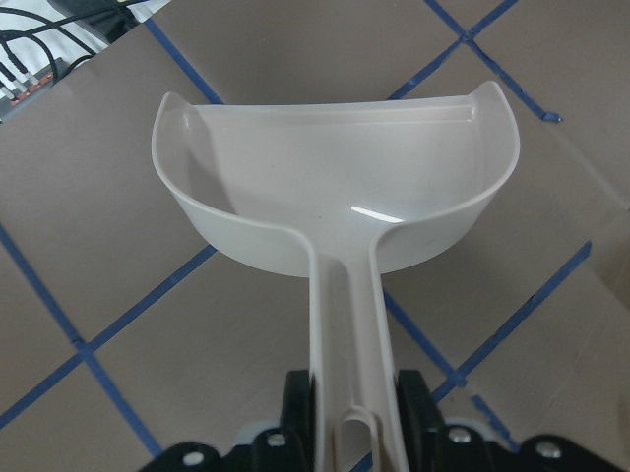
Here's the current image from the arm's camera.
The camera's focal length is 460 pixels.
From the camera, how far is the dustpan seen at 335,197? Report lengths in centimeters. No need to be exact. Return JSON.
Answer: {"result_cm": 27}
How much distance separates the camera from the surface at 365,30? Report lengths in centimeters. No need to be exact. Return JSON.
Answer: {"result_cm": 48}
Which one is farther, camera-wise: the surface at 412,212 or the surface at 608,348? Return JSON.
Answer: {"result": "surface at 608,348"}
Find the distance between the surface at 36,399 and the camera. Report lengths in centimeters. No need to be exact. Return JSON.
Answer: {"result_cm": 41}
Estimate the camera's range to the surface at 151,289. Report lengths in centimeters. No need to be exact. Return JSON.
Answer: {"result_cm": 43}
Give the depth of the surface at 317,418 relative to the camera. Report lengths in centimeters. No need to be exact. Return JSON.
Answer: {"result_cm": 14}
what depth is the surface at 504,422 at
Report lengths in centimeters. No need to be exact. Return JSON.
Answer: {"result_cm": 41}
